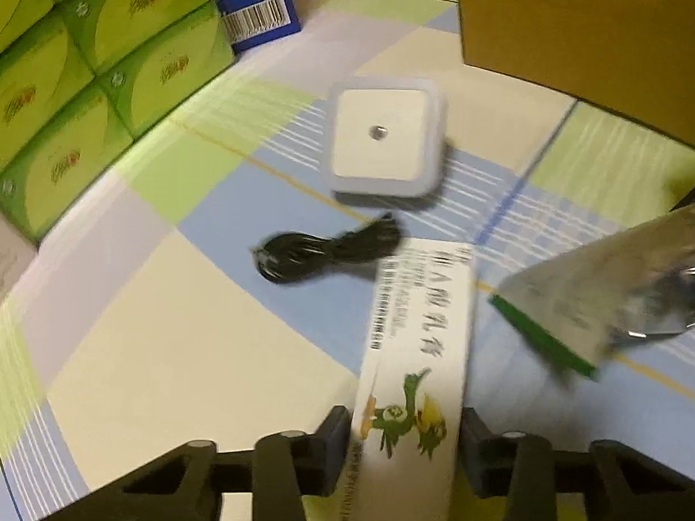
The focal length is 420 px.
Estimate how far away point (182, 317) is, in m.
0.208
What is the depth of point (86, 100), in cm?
23.9
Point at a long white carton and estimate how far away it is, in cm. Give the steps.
Pixel: (419, 366)
Opposite edges: (359, 379), (464, 393)
Size in pixels = sqrt((464 - 359)**2 + (393 - 379)**2) = 106 px
Physical size ~ 3.9 cm
Distance = focal length * physical size / size in pixels = 420 * 3.9 / 106 = 15.5 cm
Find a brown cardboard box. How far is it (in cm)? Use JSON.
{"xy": [611, 28], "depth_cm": 19.4}
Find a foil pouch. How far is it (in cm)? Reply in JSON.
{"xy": [640, 288], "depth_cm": 14.2}
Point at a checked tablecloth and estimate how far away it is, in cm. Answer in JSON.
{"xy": [148, 316], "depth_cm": 21.2}
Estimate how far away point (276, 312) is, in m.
0.203
